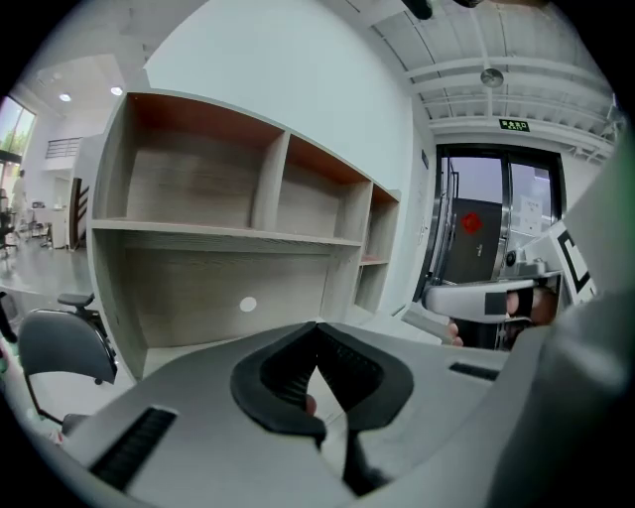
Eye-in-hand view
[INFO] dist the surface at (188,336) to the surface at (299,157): 577 millimetres
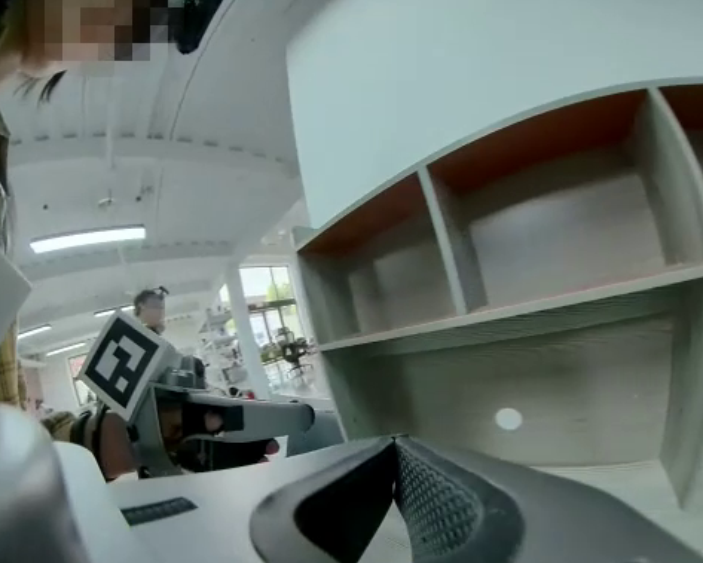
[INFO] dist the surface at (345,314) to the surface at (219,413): 395 millimetres
